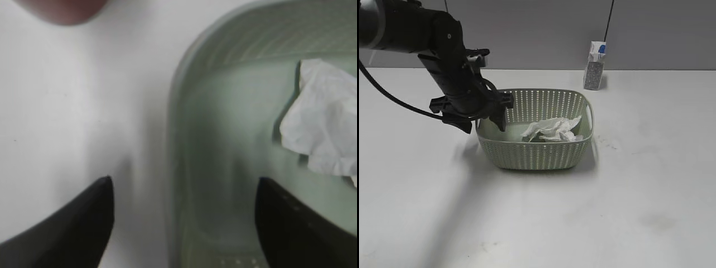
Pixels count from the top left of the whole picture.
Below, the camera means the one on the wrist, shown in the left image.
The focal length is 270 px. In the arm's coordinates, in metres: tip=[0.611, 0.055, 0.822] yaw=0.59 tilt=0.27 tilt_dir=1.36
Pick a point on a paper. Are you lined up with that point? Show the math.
Paper: pixel (329, 128)
Spot straight below the gripper: (169, 167)
Offset right in the picture: about 0.081 m
Offset up in the picture: about 0.026 m
Picture right, in the arm's axes = (cos(yaw), sin(yaw)) = (cos(0.59), sin(0.59)) = (0.831, 0.556)
Picture up, in the arm's axes = (-sin(yaw), cos(yaw)) = (-0.556, 0.831)
Move = offset right * picture right + offset up * picture up = 0.081 * (0.831, 0.556) + 0.026 * (-0.556, 0.831) = (0.053, 0.067) m
Target = tip + move = (0.611, 0.055) + (0.053, 0.067) = (0.664, 0.122) m
Length of the move = sqrt(0.053^2 + 0.067^2) = 0.085 m
Lined up (within 0.02 m)? 0.085 >= 0.02, so no
